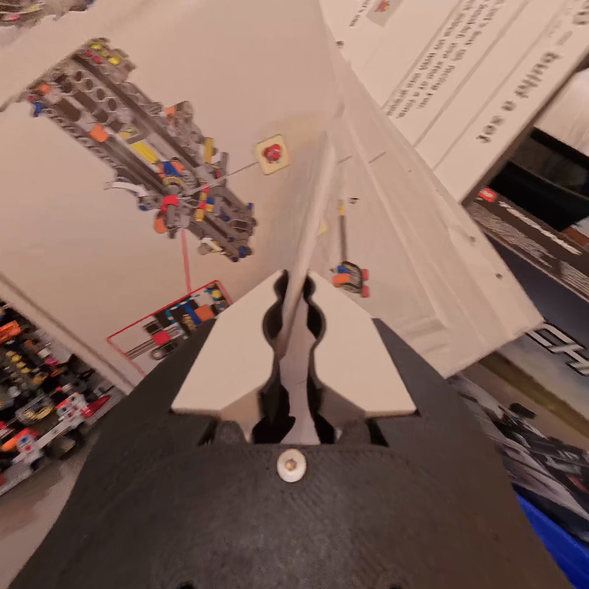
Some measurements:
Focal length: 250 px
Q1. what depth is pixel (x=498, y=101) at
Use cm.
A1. 14.5 cm

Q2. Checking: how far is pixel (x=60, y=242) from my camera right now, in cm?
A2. 12.6 cm

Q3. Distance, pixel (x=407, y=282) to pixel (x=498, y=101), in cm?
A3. 11.6 cm

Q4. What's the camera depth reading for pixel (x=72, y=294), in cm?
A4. 13.1 cm

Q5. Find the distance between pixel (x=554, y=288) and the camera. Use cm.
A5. 14.3 cm

